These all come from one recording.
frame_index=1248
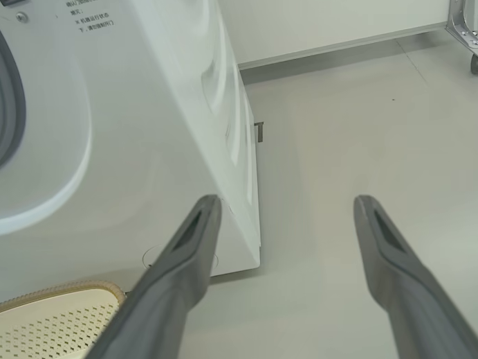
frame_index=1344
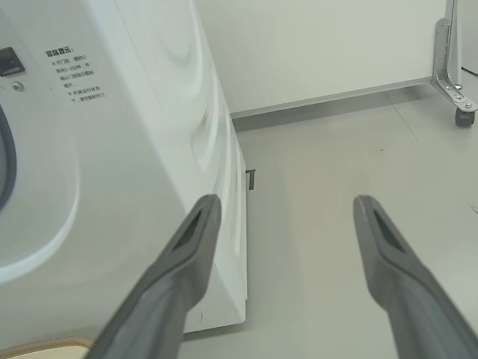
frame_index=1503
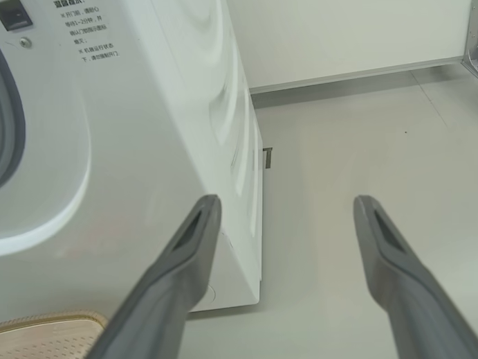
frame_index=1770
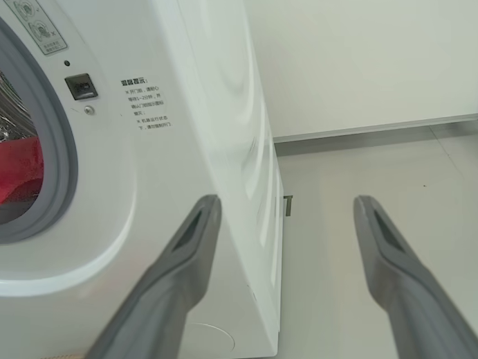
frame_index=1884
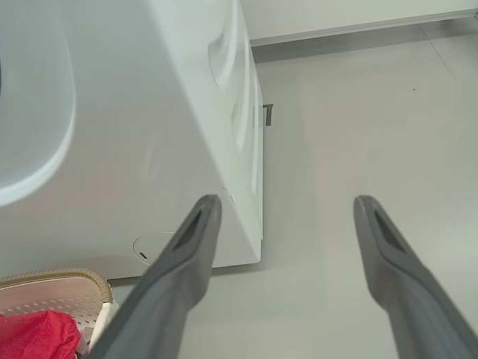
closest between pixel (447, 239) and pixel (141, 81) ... Pixel (141, 81).
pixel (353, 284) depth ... 453 millimeters.
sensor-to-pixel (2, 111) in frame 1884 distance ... 315 millimeters.
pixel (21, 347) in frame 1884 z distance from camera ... 376 millimeters.
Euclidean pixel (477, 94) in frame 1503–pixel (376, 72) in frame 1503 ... 253 millimeters.
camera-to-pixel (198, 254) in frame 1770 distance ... 83 millimeters.
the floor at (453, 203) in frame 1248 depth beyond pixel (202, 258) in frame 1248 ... 447 millimeters.
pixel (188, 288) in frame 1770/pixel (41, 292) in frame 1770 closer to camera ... Pixel (188, 288) in frame 1770.
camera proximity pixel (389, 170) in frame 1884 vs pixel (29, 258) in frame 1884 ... Pixel (29, 258) in frame 1884.
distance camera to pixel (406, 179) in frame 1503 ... 637 millimeters.
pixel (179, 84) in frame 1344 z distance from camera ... 412 millimeters.
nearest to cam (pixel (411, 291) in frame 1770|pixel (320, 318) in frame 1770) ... Pixel (411, 291) in frame 1770.
